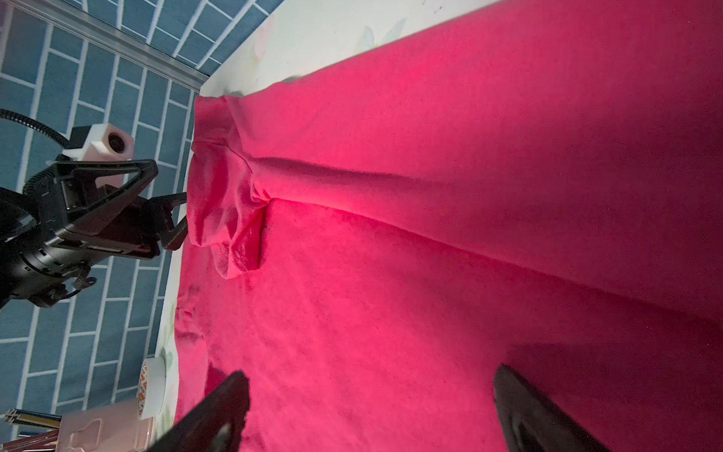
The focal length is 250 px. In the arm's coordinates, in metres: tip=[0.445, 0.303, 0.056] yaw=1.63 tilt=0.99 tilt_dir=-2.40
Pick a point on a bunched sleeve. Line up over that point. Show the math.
Bunched sleeve: pixel (226, 219)
Spot straight below the gripper: (415, 364)
Error right in the image ≈ -0.205 m
Error up in the image ≈ 0.103 m
Image right, in the arm's axes = (cos(yaw), sin(yaw)) = (cos(1.63), sin(1.63)) = (-0.059, 0.998)
Image up, in the arm's axes = (-sin(yaw), cos(yaw)) = (-0.998, -0.059)
Move = error right × image right + error up × image up = -0.205 × (-0.059, 0.998) + 0.103 × (-0.998, -0.059) = (-0.091, -0.211) m
Goal = tip + move = (0.445, 0.303) + (-0.091, -0.211) = (0.354, 0.092) m
Distance to move = √((-0.091)² + (-0.211)²) = 0.230 m
Lined up before the move (within 0.02 m)? 0.230 ≥ 0.02, so no
